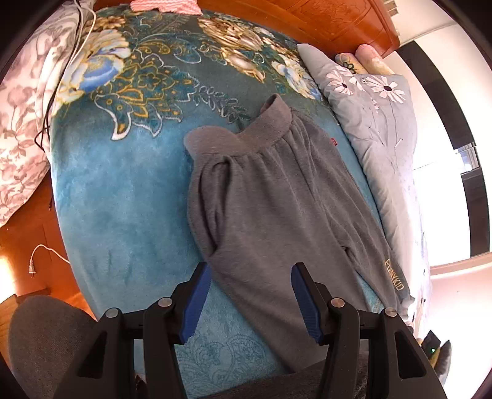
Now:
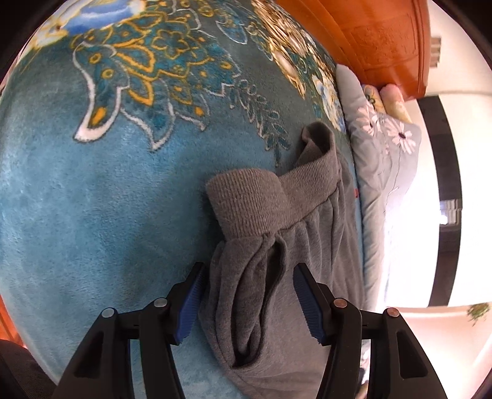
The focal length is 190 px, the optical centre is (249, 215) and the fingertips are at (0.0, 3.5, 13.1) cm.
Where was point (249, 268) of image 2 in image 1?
[204, 169]
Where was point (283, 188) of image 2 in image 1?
[238, 137]
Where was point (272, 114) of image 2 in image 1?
[231, 101]
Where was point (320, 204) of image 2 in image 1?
[275, 143]
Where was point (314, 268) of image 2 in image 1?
[281, 188]
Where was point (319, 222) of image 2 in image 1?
[277, 155]
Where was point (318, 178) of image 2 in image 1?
[266, 126]
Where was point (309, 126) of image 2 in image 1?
[267, 100]
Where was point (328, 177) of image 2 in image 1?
[275, 123]
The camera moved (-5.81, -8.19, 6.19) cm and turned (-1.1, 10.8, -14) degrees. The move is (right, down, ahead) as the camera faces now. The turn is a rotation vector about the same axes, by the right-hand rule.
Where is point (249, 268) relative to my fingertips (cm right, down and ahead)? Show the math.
Same point in image 1: (204, 169)
Lens distortion: small
Corrected for the turn = (204, 169) rotated by (1.1, -10.8, 14) degrees = (178, 148)
Parallax in y = 148 - 268 = -120 px
Pixels from centre = 148 - 215 = -67 px
Depth = (focal length * move down - pixels from centre * move ahead) / parallax = (190 * (-8.19) - (-67) * 6.19) / (-120) = (-1556.1 - (-414.73)) / (-120) = -1141.37 / (-120) = 9.5 cm
Right of the camera = (x - centre x) * depth / focal length = (249 - 249) * 9.5 / 190 = 0.0 cm
Down from the camera = (y - centre y) * depth / focal length = (268 - 215) * 9.5 / 190 = 2.6 cm
From the fingertips = (right, down, depth) - fingertips = (0.0, 2.6, 9.5) - (0.0, 3.5, 13.1) = (0.0, -0.9, -3.6) cm
Between the fingers? maybe
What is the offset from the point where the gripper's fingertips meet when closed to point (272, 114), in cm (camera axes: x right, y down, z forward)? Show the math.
Same point in image 1: (231, 101)
Lens distortion: significant, but it mostly cancels in the depth
Corrected for the turn = (231, 101) rotated by (1.1, -10.8, 14) degrees = (224, 88)
Parallax in x = 224 - 272 = -48 px
Pixels from centre = 224 - 249 = -25 px
Depth = (focal length * move right - pixels from centre * move ahead) / parallax = (190 * (-5.81) - (-25) * 6.19) / (-48) = (-1103.9 - (-154.75)) / (-48) = -949.15 / (-48) = 19.8 cm
Right of the camera: about 2.7 cm
Down from the camera: about -11.9 cm
From the fingertips = (right, down, depth) - fingertips = (2.7, -11.9, 19.8) - (0.0, 3.5, 13.1) = (2.7, -15.4, 6.7) cm
Between the fingers? no
